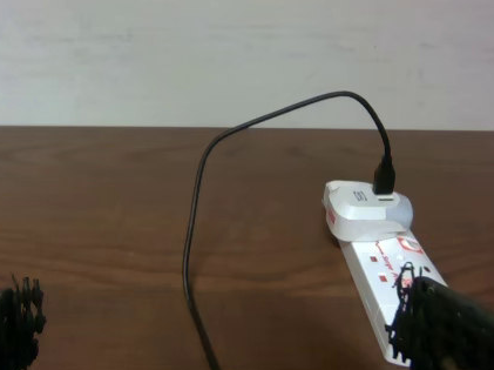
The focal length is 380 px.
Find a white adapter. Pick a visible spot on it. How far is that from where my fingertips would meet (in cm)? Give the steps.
Where the fingertips would meet: at (204, 320), depth ~ 9.5 cm
White adapter: at (369, 217), depth ~ 32.4 cm
Forward = object depth - fingertip depth = 32.4 - 9.5 = 22.9 cm
Right of the fingertips ~ 14.0 cm
Down from the fingertips ~ -0.3 cm
Total distance = sqrt(forward**2 + right**2 + down**2) = sqrt(22.9**2 + 14.0**2 + (-0.3)**2) = 26.8 cm
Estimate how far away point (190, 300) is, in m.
0.308
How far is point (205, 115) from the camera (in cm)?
61.5
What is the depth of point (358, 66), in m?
0.564
